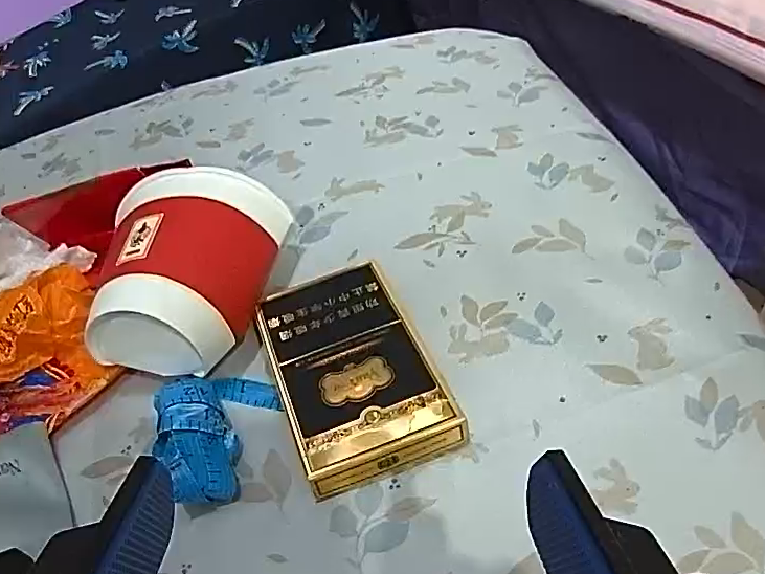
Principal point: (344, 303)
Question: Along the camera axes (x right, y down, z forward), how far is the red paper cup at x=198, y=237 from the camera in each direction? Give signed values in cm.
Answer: (-6.0, -2.6, 24.8)

